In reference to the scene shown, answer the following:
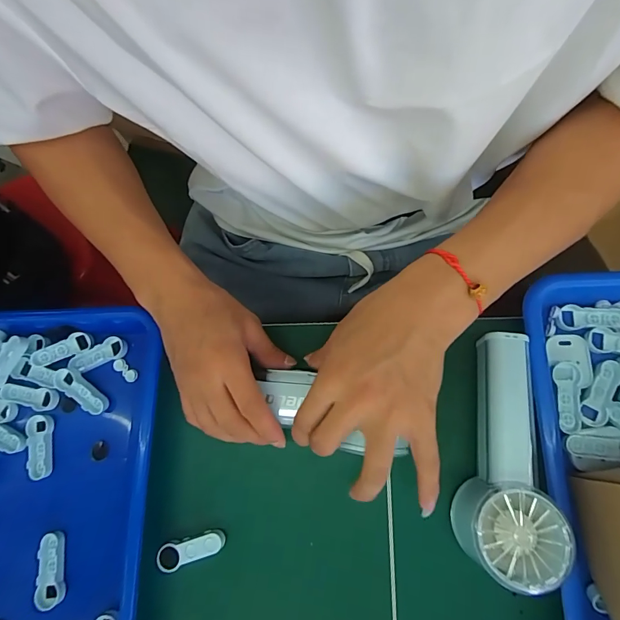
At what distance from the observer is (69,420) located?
332mm

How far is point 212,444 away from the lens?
33.7cm

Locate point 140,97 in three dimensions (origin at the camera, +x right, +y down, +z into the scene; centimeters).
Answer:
(-9.8, -12.3, 22.4)

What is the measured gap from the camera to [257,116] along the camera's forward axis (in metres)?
0.219

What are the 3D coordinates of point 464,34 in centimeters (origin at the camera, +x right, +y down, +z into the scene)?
(6.6, -11.9, 16.5)

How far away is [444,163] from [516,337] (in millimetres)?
131

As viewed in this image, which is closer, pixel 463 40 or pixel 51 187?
pixel 463 40

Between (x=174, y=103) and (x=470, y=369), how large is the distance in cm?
27.5

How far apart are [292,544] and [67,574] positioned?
0.173 m

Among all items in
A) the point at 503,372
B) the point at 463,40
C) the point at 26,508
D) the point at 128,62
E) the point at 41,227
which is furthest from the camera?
the point at 41,227

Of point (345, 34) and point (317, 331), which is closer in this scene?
point (345, 34)

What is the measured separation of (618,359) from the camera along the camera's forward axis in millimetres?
289

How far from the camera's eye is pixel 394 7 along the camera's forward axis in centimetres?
16.0

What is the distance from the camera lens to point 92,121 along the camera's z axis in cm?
29.7

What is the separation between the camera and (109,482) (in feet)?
1.061

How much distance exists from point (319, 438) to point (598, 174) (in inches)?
9.16

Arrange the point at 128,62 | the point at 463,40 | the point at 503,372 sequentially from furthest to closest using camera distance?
the point at 503,372, the point at 128,62, the point at 463,40

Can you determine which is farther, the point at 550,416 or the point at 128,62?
the point at 550,416

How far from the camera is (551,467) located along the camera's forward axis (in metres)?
0.261

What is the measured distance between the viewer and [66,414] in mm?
333

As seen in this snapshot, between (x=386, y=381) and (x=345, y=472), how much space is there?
0.148 meters

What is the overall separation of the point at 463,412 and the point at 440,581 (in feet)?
0.511

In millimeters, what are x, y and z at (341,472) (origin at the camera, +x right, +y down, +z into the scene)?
(27, 140, 340)
